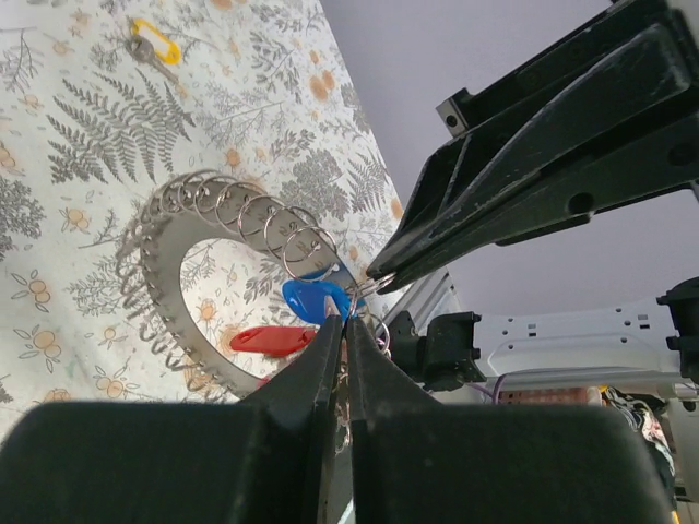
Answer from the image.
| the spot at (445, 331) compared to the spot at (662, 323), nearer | the spot at (662, 323) |
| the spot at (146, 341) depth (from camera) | 13.6 in |
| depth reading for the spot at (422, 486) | 1.2 in |
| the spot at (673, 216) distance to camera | 26.0 in |
